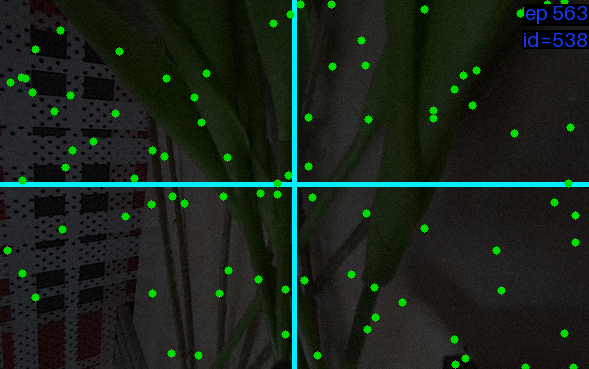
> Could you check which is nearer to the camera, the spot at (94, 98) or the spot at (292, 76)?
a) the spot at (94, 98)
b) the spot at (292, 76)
b) the spot at (292, 76)
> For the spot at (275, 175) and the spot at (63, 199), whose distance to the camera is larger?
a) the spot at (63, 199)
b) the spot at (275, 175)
a) the spot at (63, 199)
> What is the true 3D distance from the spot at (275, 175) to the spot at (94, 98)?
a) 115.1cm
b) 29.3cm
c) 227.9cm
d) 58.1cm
b) 29.3cm
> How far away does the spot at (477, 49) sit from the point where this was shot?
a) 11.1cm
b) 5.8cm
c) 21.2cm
b) 5.8cm
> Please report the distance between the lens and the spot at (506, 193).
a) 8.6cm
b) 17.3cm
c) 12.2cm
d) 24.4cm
a) 8.6cm
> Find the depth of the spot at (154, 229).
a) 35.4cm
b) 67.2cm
a) 35.4cm
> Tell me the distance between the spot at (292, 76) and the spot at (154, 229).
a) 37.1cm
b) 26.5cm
b) 26.5cm
